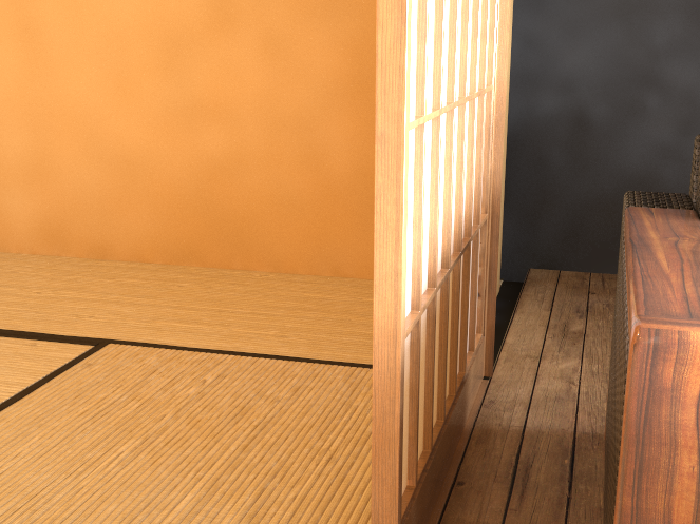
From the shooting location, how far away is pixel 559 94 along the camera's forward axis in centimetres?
317

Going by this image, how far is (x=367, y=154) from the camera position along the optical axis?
3.09m

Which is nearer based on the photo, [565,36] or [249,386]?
[249,386]

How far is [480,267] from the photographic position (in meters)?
2.20

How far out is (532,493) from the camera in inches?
67.5

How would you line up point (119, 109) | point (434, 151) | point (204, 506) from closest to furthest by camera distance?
1. point (434, 151)
2. point (204, 506)
3. point (119, 109)

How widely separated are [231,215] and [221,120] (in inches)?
12.8

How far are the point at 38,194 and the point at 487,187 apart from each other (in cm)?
195

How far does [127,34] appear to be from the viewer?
3212 millimetres

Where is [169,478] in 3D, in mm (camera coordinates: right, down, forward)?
(-343, 411, 1779)

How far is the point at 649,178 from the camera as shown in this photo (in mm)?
3156

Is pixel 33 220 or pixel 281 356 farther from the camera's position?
pixel 33 220

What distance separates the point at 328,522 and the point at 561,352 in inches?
41.8

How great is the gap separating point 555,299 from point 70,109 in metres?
1.80

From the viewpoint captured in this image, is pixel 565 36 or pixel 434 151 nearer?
pixel 434 151

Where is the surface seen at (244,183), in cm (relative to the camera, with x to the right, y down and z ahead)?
(-36, -27, 323)

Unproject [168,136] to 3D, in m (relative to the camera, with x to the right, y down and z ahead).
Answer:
(-0.62, -0.43, 3.26)

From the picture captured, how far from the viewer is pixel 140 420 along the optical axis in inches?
80.4

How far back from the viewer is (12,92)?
3381mm

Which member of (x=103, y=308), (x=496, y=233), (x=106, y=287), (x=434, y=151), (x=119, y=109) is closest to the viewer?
(x=434, y=151)

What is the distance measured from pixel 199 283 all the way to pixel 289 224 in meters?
0.37

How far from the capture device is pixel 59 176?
341 centimetres

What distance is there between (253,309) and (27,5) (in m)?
1.38
